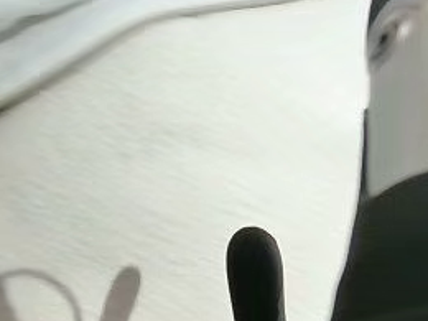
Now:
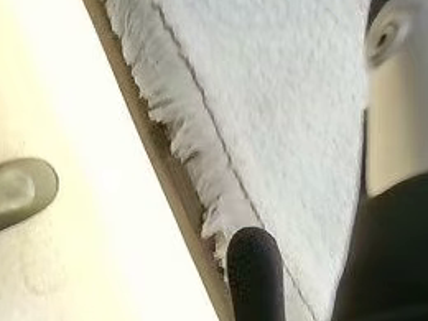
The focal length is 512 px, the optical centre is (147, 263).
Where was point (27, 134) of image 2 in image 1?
out of view
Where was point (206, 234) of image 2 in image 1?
out of view
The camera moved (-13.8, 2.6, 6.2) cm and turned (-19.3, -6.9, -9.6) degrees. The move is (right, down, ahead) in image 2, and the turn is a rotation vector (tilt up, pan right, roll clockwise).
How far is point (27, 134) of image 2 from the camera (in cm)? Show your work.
In image 1: out of view, so can't triangulate
Depth by eye: about 60.3 cm
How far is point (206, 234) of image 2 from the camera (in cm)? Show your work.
In image 1: out of view, so can't triangulate
Depth by eye: about 42.3 cm
